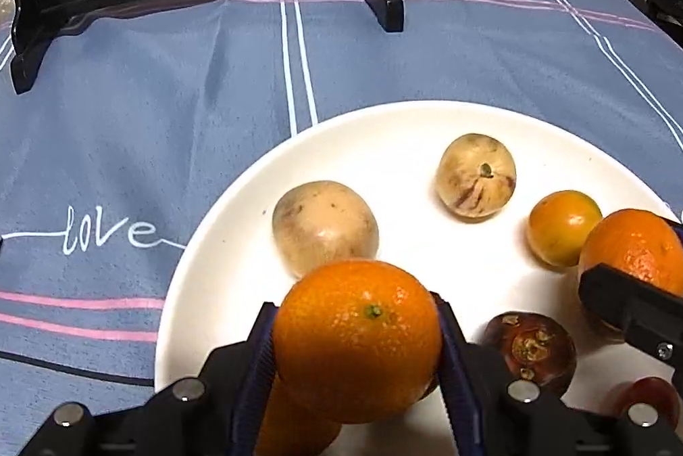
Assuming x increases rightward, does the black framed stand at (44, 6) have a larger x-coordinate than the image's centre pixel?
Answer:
no
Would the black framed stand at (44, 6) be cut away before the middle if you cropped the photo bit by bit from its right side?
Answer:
no
